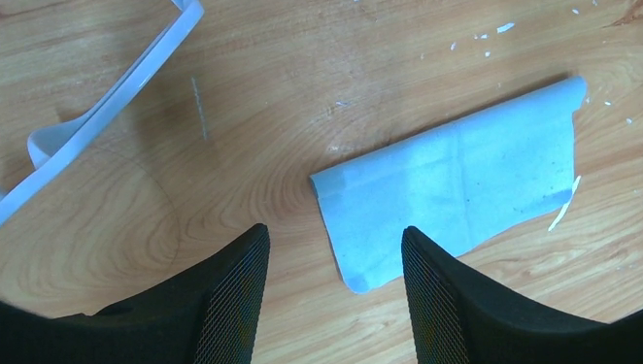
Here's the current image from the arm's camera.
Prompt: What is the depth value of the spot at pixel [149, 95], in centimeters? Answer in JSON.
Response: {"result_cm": 14.7}

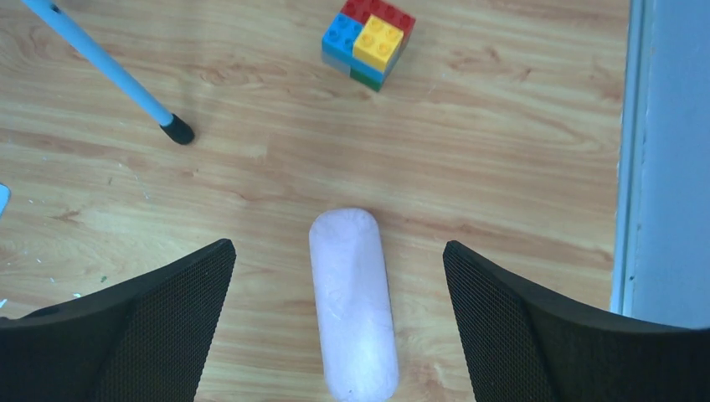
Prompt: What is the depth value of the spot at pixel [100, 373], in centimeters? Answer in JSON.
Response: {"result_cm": 7.2}

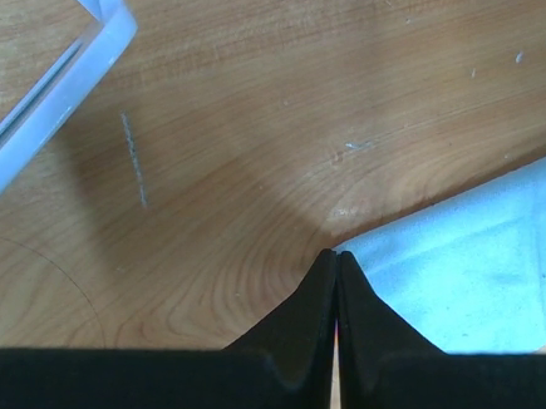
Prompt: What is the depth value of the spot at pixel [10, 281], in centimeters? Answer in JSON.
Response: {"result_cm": 13.2}

